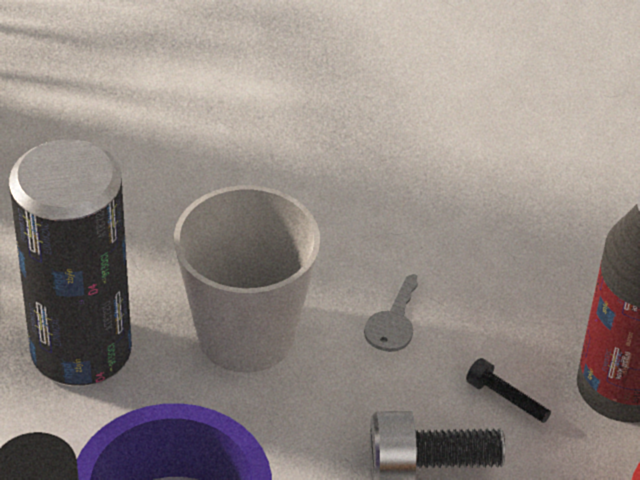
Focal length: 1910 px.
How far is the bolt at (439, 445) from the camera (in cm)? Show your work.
True size ≈ 6.7 cm
Endpoints: (370, 445), (504, 445)
Size in the image = 504 − 370 = 134 px
Distance from the camera = focal length × true size ÷ size in the image = 1910 × 6.7 ÷ 134 = 95.5 cm
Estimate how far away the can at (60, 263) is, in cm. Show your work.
True size ≈ 5.2 cm
Endpoints: (19, 266), (126, 259)
Size in the image = √((126 − 19)² + (266 − 259)²) = 107 px
Distance from the camera = focal length × true size ÷ size in the image = 1910 × 5.2 ÷ 107 = 92.8 cm
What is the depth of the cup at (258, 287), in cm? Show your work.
True size ≈ 9.6 cm
Endpoints: (233, 186), (277, 363)
Size in the image = √((277 − 233)² + (363 − 186)²) = 182 px
Distance from the camera = focal length × true size ÷ size in the image = 1910 × 9.6 ÷ 182 = 100.7 cm
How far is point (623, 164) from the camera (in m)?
1.111
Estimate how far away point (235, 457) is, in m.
0.916
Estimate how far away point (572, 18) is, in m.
1.197
